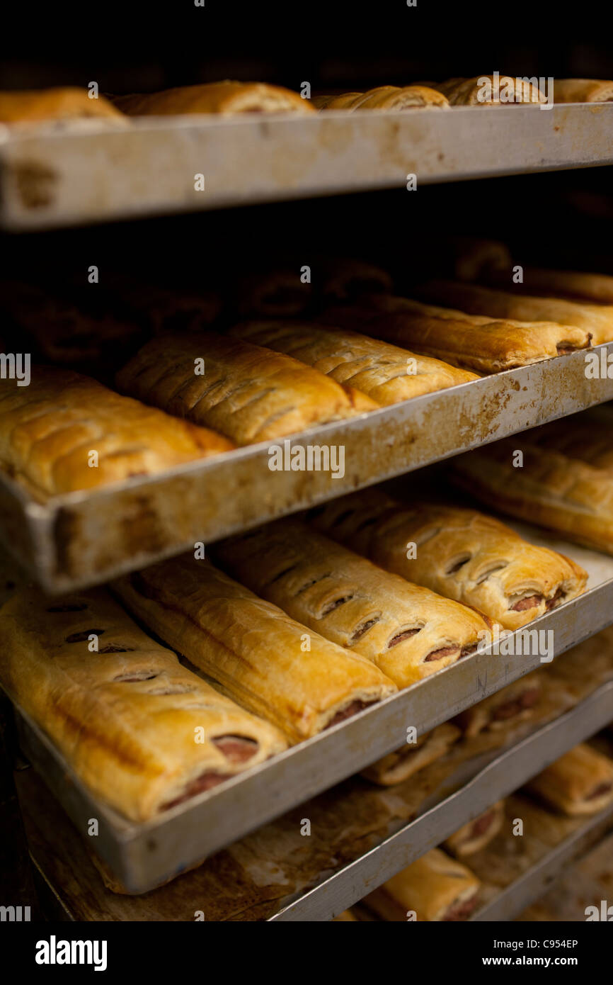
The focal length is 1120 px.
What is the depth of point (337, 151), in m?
0.429
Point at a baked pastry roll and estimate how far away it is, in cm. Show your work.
Pixel: (253, 646)
Edge pixels: (127, 575), (361, 709)
Size in the image = √((361 − 127)² + (709 − 575)²) = 270 px
Physical size ≈ 12.5 cm
Distance from the camera = focal length × physical size / size in the image = 1120 × 12.5 / 270 = 51.9 cm
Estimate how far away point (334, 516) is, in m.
0.657
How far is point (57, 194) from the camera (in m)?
0.375
